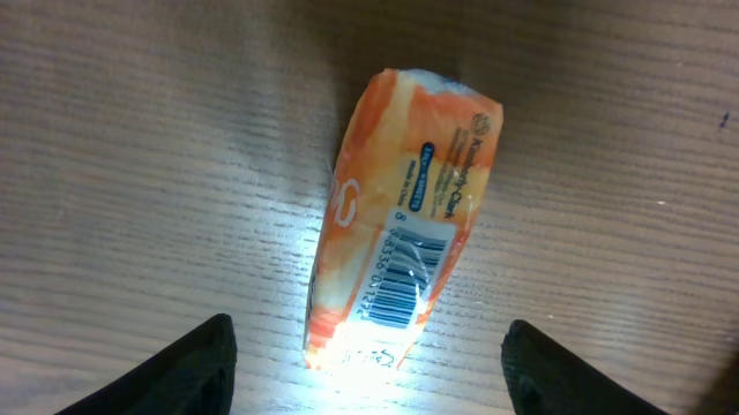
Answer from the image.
the orange packet at [398, 219] height off gripper centerline, wrist view:
Up 4 cm.
end effector centering move for the barcode at [404, 277]:
Right 1 cm, up 2 cm.
